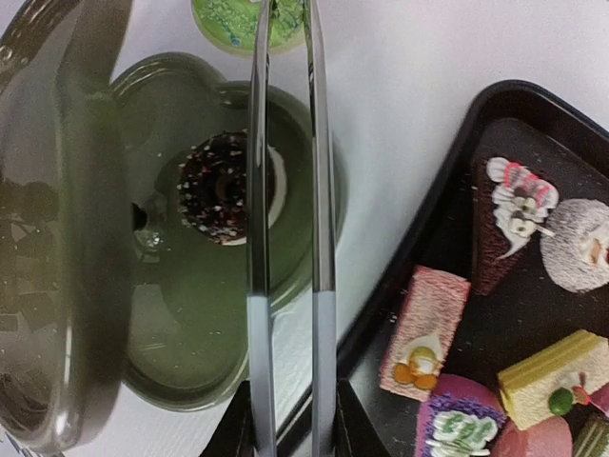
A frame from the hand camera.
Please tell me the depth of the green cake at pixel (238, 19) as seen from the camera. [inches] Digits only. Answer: 4.8
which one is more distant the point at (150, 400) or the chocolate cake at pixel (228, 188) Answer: point at (150, 400)
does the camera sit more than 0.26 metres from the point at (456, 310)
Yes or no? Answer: No.
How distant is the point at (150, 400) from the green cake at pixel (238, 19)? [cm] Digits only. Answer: 25.4
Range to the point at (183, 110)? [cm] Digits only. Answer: 22.8
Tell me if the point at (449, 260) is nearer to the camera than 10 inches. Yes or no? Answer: Yes.
